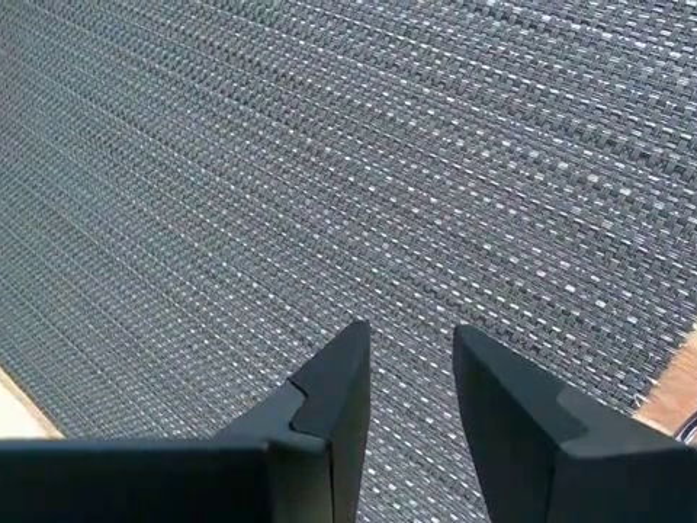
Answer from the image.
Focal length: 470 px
The depth of point (116, 387) is 11.1 in.
Seen from the camera, point (408, 362) lies at a depth of 7.5 in.
Along the camera's viewing axis, point (610, 151) is 6.0 in out.
In this image, the depth of point (645, 435) is roughly 2.3 in.
Of point (182, 417) and point (333, 66), the more remote from the camera is point (182, 417).
From the viewpoint of this photo, point (405, 237) is 7.4 in away.
